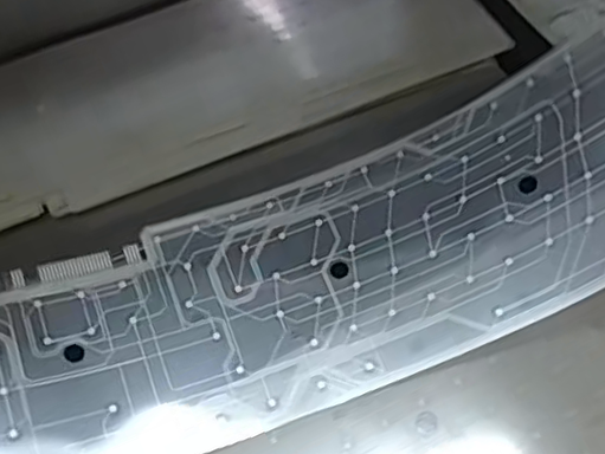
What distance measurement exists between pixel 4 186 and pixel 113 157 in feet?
0.21

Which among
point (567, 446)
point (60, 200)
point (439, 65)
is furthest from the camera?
point (439, 65)

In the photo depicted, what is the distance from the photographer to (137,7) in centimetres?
49.2

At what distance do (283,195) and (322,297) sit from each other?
58 mm

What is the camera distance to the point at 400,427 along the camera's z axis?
302mm

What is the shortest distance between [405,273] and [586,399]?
9.6cm

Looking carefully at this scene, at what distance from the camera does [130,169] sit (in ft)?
1.38

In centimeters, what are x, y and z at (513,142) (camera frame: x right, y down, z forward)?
(9.8, -3.8, 34.5)

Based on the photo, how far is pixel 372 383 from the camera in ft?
1.02

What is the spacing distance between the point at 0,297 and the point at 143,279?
0.204 feet

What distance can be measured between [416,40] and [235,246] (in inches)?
8.09

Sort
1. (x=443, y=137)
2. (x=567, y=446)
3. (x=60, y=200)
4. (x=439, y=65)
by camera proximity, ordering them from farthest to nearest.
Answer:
(x=439, y=65)
(x=60, y=200)
(x=443, y=137)
(x=567, y=446)

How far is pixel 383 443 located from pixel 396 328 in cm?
5.2

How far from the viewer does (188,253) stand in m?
0.35

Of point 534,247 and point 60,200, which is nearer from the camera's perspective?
point 534,247

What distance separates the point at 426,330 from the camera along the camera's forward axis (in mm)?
319

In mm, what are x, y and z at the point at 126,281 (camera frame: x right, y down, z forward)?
(-81, 26, 338)

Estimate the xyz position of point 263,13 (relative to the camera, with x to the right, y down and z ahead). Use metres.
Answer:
(-0.025, -0.135, 0.490)

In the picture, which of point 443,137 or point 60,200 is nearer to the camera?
point 443,137

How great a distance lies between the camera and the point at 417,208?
348 millimetres

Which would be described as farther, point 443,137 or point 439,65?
point 439,65

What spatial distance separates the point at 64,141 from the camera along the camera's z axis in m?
0.44

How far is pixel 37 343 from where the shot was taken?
313mm
